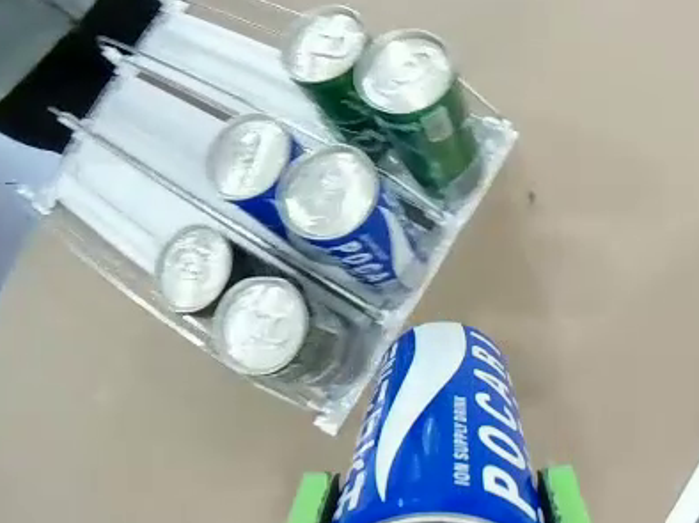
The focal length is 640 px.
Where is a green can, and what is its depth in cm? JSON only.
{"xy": [408, 84], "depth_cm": 31.9}
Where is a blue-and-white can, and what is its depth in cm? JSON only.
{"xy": [334, 201], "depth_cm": 31.2}
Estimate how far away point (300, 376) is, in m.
0.35
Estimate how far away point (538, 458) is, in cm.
40.7
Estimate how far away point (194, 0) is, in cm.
54.5
